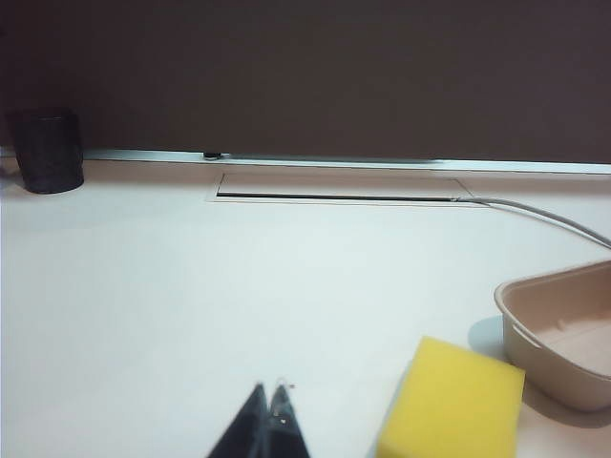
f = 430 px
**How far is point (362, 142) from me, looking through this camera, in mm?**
Maybe 701 millimeters.

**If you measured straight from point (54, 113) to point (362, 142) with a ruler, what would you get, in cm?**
Just about 43.8 centimeters.

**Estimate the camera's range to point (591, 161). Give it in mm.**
Depth: 742 millimeters.

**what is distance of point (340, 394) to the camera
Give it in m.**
0.303 meters from the camera.

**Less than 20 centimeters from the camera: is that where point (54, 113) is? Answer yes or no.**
no

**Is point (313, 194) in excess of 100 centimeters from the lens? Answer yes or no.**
no

